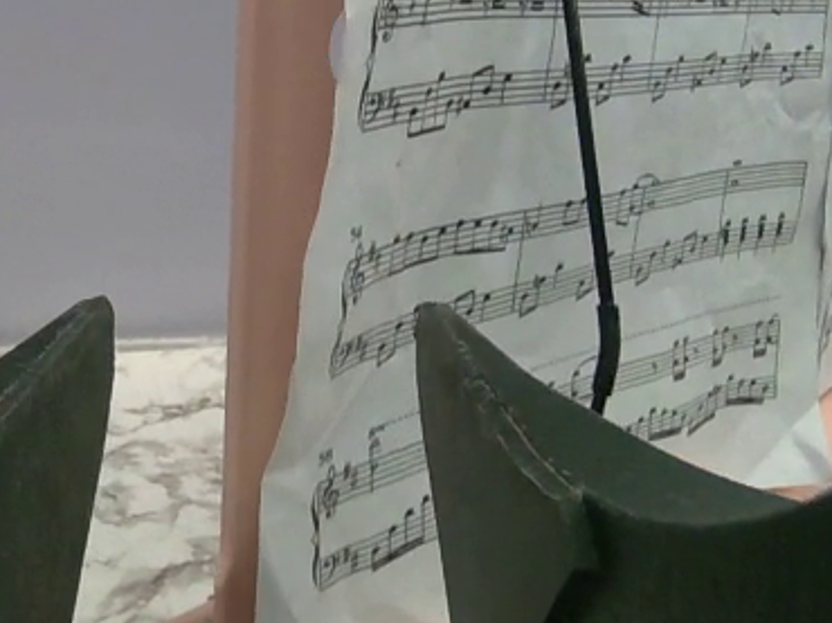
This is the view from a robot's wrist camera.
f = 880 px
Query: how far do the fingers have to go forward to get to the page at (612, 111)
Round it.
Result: 8 cm
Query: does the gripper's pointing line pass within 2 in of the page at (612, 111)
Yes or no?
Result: no
